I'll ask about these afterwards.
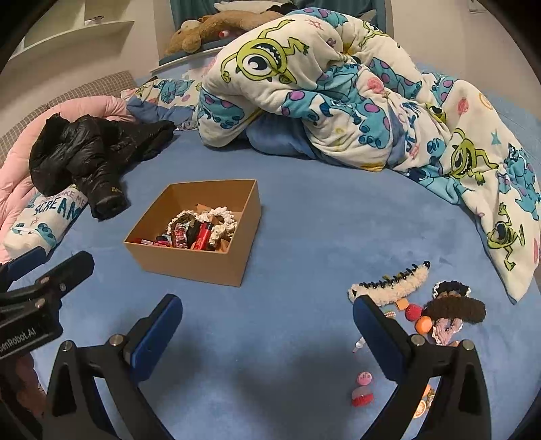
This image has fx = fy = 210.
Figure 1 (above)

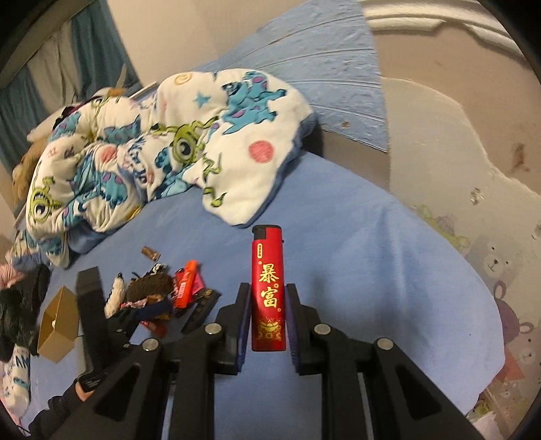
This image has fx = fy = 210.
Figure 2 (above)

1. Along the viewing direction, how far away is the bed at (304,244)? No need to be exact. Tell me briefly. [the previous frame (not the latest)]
The scene depth at the bed at (304,244) is 35 centimetres.
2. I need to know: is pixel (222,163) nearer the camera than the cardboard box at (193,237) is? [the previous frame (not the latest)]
no
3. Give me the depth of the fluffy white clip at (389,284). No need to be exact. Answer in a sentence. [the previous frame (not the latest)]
The estimated depth of the fluffy white clip at (389,284) from the camera is 24 centimetres.
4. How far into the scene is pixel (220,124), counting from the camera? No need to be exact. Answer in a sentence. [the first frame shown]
The distance from the camera to pixel (220,124) comes out to 59 centimetres.
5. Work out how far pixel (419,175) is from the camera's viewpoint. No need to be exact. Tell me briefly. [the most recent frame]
The range from the camera to pixel (419,175) is 33 centimetres.
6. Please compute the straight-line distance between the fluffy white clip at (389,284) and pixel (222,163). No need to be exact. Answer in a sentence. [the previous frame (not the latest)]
A string stretched from the fluffy white clip at (389,284) to pixel (222,163) would measure 57 centimetres.
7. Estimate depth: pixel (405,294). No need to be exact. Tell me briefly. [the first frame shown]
The distance from the camera to pixel (405,294) is 23 centimetres.
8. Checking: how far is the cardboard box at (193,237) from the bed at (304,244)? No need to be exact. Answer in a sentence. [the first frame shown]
The real-world distance between the cardboard box at (193,237) and the bed at (304,244) is approximately 19 centimetres.
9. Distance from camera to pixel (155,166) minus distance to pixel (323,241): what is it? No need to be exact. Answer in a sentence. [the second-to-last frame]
Pixel (155,166) is more remote from the camera than pixel (323,241) by 36 centimetres.
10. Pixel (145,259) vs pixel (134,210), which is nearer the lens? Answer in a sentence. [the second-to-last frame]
Looking at pixel (145,259) and pixel (134,210), the camera sits closer to pixel (145,259).
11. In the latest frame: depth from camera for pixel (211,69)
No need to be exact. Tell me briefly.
The camera sees pixel (211,69) at a depth of 94 centimetres.
